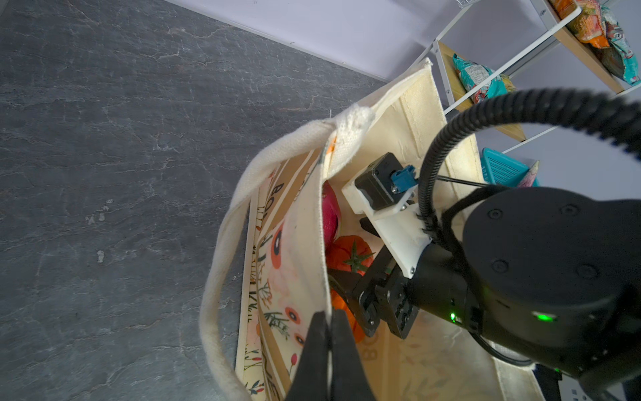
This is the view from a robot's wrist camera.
How distant is the spot at <101, 272> from the spot at <560, 180>? Answer in centimetres. Round it.
About 104 cm.
Depth estimate for the spot at <257, 53>, please. Answer in centimetres. Round it.
About 51 cm.
Please report how much more distance separates the camera from the spot at <560, 180> than from the spot at <101, 272>. Answer in centimetres. Round it.
About 37 cm.
Which one is farther, camera-wise: the spot at <494, 261> or the spot at <551, 61>?
The spot at <551, 61>.
Is the spot at <278, 74> further away from the camera than the spot at <189, 174>? (Y/N)
Y.
